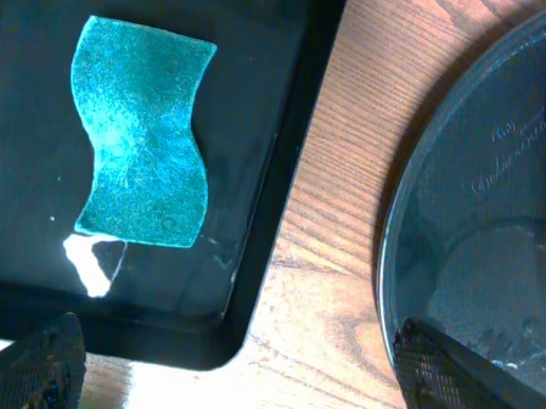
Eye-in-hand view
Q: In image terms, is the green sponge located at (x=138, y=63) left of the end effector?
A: yes
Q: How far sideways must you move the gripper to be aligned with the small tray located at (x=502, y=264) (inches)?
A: 7.8 in to the right or so.
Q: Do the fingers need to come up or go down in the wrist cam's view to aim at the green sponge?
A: Up in the wrist-cam view.
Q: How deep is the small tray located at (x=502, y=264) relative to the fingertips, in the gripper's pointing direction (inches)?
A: The small tray located at (x=502, y=264): 6.8 in.
